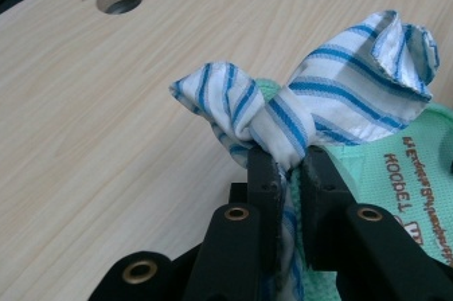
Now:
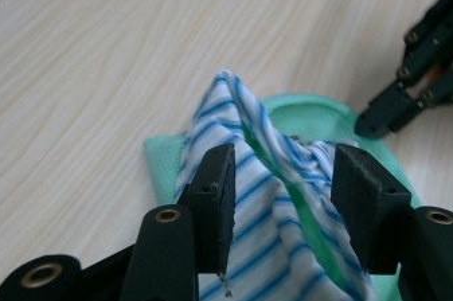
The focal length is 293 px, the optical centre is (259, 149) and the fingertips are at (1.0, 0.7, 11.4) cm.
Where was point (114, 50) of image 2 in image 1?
[237, 47]
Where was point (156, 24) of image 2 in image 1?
[272, 27]
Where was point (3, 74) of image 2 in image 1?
[148, 61]
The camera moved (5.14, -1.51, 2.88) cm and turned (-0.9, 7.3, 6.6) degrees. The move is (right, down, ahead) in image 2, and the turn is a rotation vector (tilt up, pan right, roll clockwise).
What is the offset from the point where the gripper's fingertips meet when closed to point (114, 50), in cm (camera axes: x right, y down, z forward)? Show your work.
Same point in image 1: (237, 47)
Lens distortion: small
Without the rotation = (237, 47) rotated by (0.9, -7.3, -6.6) degrees = (186, 45)
Parallax in x = 186 - 114 = 72 px
Pixels from centre = 186 - 259 = -73 px
Depth = (focal length · move right - pixels from centre · move ahead) / parallax = (293 · 5.14 - (-73) · 2.88) / 72 = (1506.02 - (-210.24)) / 72 = 1716.26 / 72 = 23.8 cm
Right of the camera = (x - centre x) · depth / focal length = (114 - 259) · 23.8 / 293 = -11.8 cm
Down from the camera = (y - centre y) · depth / focal length = (50 - 149) · 23.8 / 293 = -8.0 cm
Offset = (right, down, depth) - fingertips = (-11.8, -8.0, 23.8) - (1.0, 0.7, 11.4) = (-12.8, -8.7, 12.4) cm
Would the fingertips close on that exact spot? no
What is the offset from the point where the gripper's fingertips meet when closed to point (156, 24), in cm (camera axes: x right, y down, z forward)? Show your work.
Same point in image 1: (272, 27)
Lens distortion: small
Without the rotation = (272, 27) rotated by (0.9, -7.3, -6.6) degrees = (220, 22)
Parallax in x = 220 - 156 = 64 px
Pixels from centre = 220 - 259 = -39 px
Depth = (focal length · move right - pixels from centre · move ahead) / parallax = (293 · 5.14 - (-39) · 2.88) / 64 = (1506.02 - (-112.32)) / 64 = 1618.34 / 64 = 25.3 cm
Right of the camera ≈ -9.0 cm
Down from the camera ≈ -10.9 cm
Offset = (right, down, depth) - fingertips = (-9.0, -10.9, 25.3) - (1.0, 0.7, 11.4) = (-10.0, -11.6, 13.9) cm
Would the fingertips close on that exact spot? no
